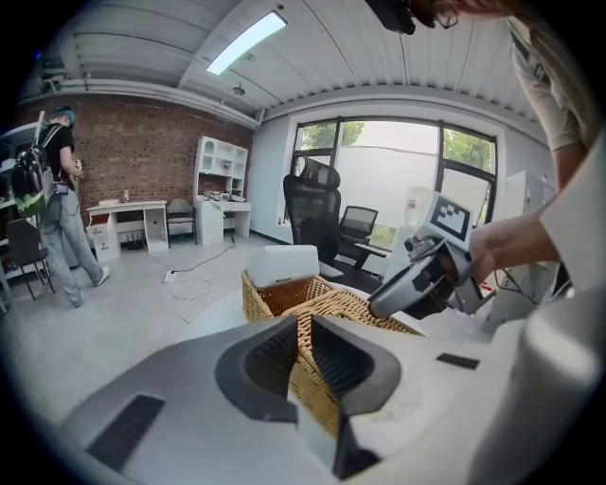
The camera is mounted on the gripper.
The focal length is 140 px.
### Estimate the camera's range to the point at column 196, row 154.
Looks like 210.4 centimetres.

